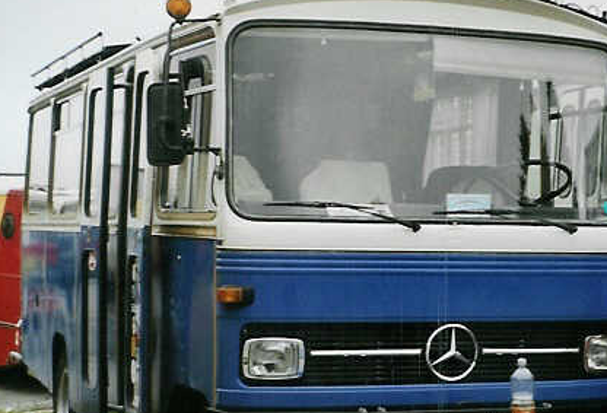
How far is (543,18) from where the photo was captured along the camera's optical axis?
7.09m

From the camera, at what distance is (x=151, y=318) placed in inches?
304

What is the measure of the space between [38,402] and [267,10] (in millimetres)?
9534

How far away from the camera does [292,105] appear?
6615mm

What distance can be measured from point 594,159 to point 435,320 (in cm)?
126

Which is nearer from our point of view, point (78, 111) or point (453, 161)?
point (453, 161)

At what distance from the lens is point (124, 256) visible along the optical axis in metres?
8.18

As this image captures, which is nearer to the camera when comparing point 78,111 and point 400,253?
point 400,253

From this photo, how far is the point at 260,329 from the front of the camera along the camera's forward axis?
6410 mm

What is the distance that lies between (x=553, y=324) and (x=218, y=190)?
69.0 inches

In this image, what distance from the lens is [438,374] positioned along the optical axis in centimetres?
650

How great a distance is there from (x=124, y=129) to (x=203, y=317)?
6.80 ft

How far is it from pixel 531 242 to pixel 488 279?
31 centimetres

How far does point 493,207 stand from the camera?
6746 millimetres

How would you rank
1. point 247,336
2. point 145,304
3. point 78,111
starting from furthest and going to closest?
point 78,111 > point 145,304 > point 247,336

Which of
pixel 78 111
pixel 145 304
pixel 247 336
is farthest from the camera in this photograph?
pixel 78 111

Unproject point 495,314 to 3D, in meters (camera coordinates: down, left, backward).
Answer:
(0.51, -0.91, -6.60)

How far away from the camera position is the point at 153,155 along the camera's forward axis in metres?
6.56

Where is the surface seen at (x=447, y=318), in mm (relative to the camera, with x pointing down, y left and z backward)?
(529, -676, -6552)

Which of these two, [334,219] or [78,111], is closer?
[334,219]

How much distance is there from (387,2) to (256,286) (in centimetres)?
155

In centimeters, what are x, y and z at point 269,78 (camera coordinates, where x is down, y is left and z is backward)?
(-61, 16, -664)

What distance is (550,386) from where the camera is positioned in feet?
21.9
